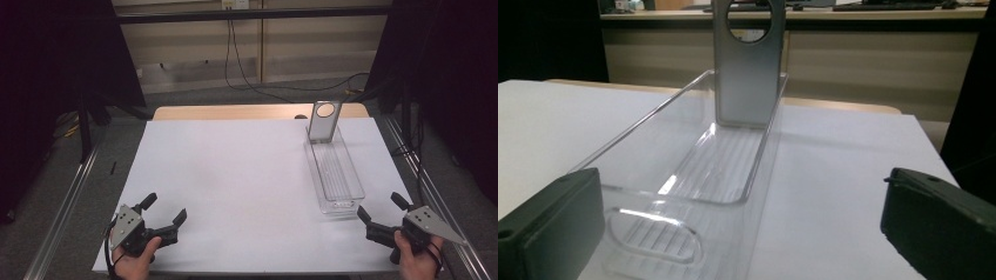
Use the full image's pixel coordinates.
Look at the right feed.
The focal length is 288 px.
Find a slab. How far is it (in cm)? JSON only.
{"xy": [747, 65], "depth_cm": 33.6}
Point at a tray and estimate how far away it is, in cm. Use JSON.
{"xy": [654, 124], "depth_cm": 23.9}
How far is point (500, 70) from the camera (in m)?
1.13
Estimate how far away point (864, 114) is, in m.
0.41
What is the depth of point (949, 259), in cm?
6.8
